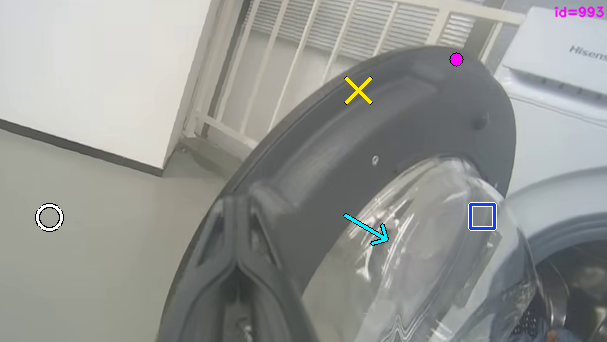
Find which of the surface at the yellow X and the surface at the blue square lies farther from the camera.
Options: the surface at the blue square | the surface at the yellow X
the surface at the blue square
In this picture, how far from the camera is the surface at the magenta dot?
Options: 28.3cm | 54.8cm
28.3cm
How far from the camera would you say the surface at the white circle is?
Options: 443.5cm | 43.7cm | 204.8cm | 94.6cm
94.6cm
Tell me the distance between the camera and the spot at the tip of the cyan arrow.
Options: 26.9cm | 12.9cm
26.9cm
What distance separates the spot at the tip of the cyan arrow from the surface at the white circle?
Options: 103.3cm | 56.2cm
103.3cm
